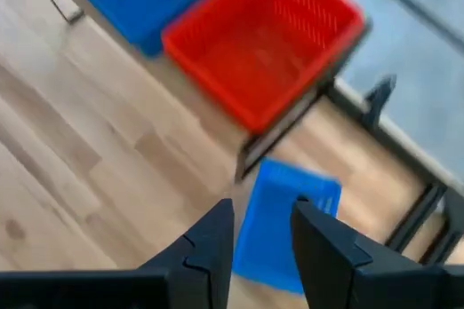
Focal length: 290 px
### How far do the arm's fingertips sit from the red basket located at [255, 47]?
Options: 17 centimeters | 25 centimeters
25 centimeters

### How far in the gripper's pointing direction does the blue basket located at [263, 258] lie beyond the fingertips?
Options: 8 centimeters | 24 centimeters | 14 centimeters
24 centimeters

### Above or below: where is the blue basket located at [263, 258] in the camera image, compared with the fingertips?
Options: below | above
below

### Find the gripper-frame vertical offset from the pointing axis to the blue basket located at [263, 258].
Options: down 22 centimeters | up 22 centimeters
down 22 centimeters

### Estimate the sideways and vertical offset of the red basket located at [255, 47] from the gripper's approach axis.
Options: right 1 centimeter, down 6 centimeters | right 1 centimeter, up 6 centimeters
right 1 centimeter, up 6 centimeters

